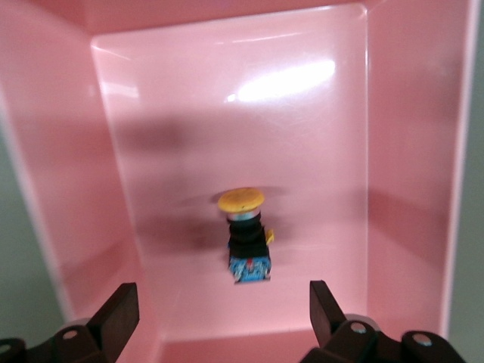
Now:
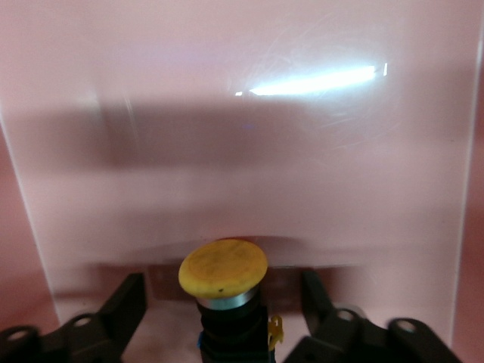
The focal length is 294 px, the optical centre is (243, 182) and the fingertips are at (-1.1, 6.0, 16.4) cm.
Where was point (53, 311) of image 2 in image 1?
[134, 241]
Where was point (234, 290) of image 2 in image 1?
[249, 207]
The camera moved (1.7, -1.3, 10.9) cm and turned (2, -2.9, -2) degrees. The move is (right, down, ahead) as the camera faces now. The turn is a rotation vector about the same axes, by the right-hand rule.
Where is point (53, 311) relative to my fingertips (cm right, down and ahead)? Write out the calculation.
Match in image 1: (134, 241)
Lens distortion: small
Without the rotation = (134, 241) rotated by (-2, 2.9, 2) degrees = (148, 247)
Disparity in x = 148 - 53 = 95 px
Pixels from centre = 148 - 243 = -95 px
Depth = (focal length * move right - pixels from centre * move ahead) / disparity = (294 * 1.7 - (-95) * 10.9) / 95 = (499.8 - (-1035.5)) / 95 = 1535.3 / 95 = 16.2 cm
Right of the camera ~ -10.6 cm
Down from the camera ~ 7.2 cm
Offset = (right, down, depth) - fingertips = (-10.6, 7.2, 16.2) - (-1.1, 6.0, 16.4) = (-9.5, 1.2, -0.2) cm
Between the fingers? no
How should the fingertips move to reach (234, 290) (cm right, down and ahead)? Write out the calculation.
Match in image 1: (249, 207)
Lens distortion: small
Without the rotation = (249, 207) rotated by (-2, 2.9, 2) degrees = (263, 218)
Disparity in y = 218 - 290 = -72 px
Pixels from centre = 218 - 182 = 36 px
Depth = (focal length * move down - pixels from centre * move ahead) / disparity = (294 * (-1.3) - 36 * 10.9) / (-72) = (-382.2 - 392.4) / (-72) = -774.6 / (-72) = 10.8 cm
Right of the camera = (x - centre x) * depth / focal length = (234 - 243) * 10.8 / 294 = -0.3 cm
Down from the camera = (y - centre y) * depth / focal length = (290 - 182) * 10.8 / 294 = 4.0 cm
Offset = (right, down, depth) - fingertips = (-0.3, 4.0, 10.8) - (-1.1, 6.0, 16.4) = (0.8, -2.0, -5.6) cm
Between the fingers? no
